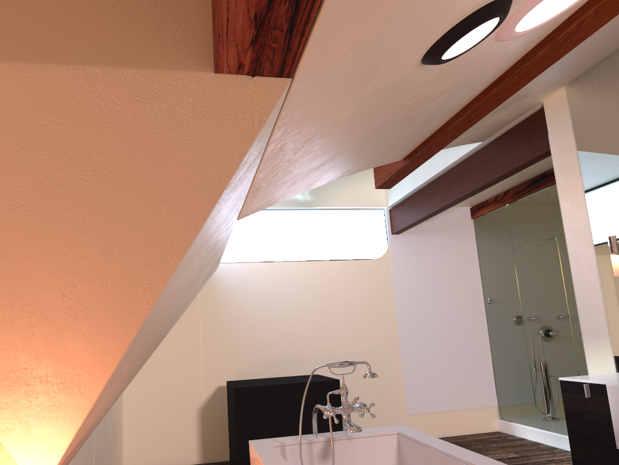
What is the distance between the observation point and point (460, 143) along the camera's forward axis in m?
3.61

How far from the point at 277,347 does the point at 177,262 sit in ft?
14.4

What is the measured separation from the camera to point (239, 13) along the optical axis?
709mm

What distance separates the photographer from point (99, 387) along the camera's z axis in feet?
5.27

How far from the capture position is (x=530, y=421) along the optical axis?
211 inches

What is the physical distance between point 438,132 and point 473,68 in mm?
846

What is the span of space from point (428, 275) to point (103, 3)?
5439 millimetres

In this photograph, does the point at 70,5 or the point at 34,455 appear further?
the point at 34,455

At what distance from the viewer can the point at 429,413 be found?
573 centimetres

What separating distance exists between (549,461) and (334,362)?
301cm

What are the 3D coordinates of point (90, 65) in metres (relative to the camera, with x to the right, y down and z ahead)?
(-0.33, -0.29, 0.82)

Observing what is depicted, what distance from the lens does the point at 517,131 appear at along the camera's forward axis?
12.2 ft

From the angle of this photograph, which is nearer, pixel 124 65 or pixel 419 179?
pixel 124 65

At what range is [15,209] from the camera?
1.00 meters

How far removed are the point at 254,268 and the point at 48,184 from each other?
15.1ft

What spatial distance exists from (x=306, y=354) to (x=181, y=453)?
154 centimetres

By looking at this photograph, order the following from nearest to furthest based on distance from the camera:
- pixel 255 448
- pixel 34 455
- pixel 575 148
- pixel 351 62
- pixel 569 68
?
pixel 351 62
pixel 34 455
pixel 255 448
pixel 569 68
pixel 575 148

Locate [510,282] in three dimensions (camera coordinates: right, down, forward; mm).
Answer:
(2087, 295, 5563)

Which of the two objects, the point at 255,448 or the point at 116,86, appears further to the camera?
the point at 255,448

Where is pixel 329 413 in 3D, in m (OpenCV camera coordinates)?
(0.09, 0.71, 2.37)

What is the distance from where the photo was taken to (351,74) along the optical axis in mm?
1072

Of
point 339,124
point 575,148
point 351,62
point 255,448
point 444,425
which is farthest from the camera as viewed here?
point 444,425

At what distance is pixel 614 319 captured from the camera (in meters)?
2.86
